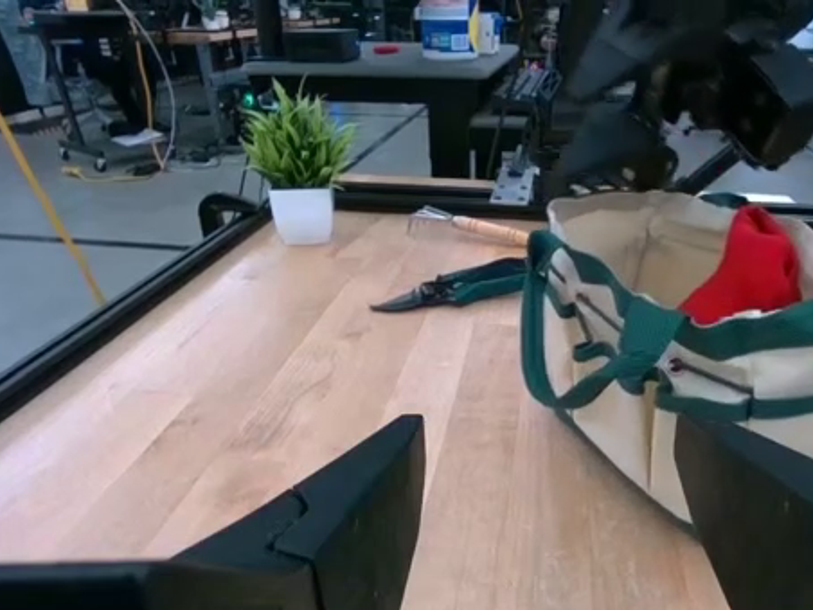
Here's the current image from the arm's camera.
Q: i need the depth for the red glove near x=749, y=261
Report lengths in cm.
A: 31.3 cm
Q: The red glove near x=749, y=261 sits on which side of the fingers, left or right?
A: right
